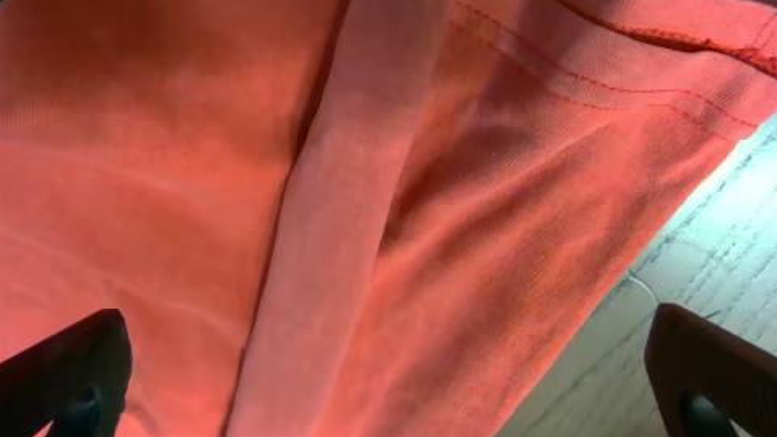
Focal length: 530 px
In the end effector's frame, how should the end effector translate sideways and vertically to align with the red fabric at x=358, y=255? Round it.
left by 1 centimetre and down by 3 centimetres
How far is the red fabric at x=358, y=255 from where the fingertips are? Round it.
about 8 centimetres
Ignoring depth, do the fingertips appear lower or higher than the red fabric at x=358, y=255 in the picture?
lower
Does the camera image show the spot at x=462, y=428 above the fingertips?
no
